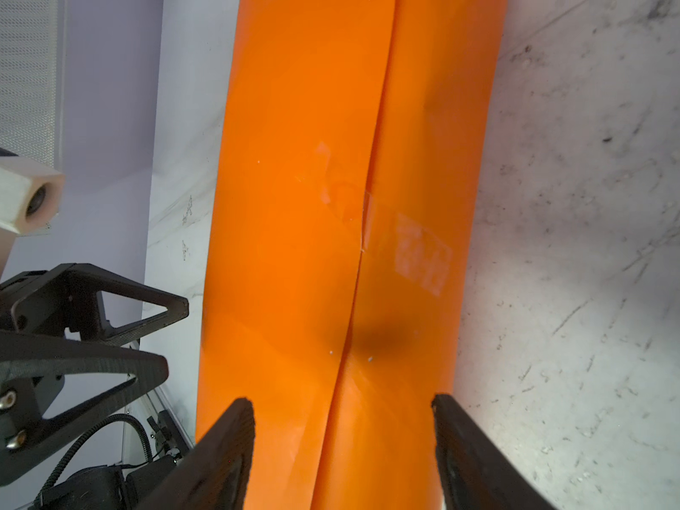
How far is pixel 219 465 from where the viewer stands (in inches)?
2.83

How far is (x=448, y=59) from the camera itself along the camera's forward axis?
0.371 feet

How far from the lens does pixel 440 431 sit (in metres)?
0.090

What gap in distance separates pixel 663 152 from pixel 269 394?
19.4 centimetres

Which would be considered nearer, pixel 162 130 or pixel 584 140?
pixel 584 140

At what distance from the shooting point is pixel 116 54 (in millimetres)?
473

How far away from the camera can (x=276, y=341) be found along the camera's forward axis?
0.460ft

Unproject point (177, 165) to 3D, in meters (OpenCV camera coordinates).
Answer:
(-0.247, -0.127, 0.434)

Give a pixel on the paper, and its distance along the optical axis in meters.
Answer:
[342,400], 0.120 meters

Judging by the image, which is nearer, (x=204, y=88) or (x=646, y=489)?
(x=646, y=489)

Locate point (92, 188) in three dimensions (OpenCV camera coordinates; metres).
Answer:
(-0.433, -0.110, 0.499)

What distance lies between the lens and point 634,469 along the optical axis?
0.396 feet

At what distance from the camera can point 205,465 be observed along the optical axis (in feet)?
0.223

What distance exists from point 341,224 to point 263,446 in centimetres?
10.9

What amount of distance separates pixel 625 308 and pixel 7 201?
28.4 cm

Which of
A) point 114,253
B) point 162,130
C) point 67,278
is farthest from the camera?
point 114,253

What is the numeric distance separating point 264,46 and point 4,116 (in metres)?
0.387

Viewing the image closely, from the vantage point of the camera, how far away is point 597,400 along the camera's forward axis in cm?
12.7
